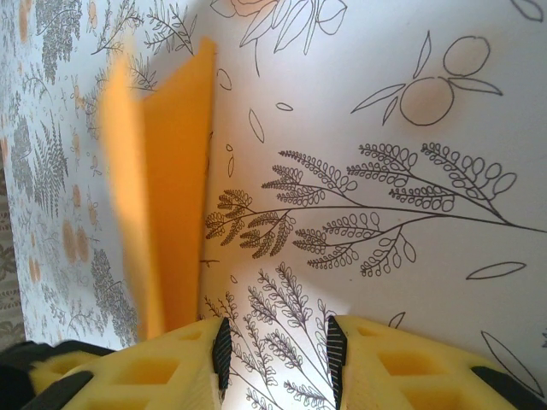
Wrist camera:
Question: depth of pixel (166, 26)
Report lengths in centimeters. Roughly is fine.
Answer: The camera is 15 cm from pixel (166, 26).

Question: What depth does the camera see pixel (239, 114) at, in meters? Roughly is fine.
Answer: 0.12 m.

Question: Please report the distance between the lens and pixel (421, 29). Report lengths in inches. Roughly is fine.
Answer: Close to 3 in.

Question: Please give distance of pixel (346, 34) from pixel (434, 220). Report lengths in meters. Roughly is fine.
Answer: The distance is about 0.05 m.

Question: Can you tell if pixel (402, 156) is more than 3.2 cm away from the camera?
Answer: yes

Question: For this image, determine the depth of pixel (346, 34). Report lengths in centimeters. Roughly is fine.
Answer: About 9 cm from the camera.

